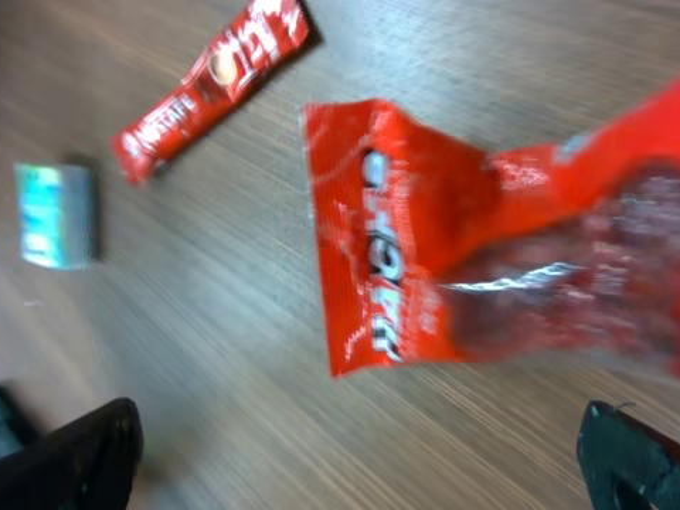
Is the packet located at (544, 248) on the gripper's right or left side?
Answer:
Right
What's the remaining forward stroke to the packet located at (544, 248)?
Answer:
3.1 in
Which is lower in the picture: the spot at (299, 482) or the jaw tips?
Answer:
The spot at (299, 482)
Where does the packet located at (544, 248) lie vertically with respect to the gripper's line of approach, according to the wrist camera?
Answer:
Up by 0.2 in
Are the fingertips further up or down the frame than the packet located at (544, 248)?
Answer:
Down
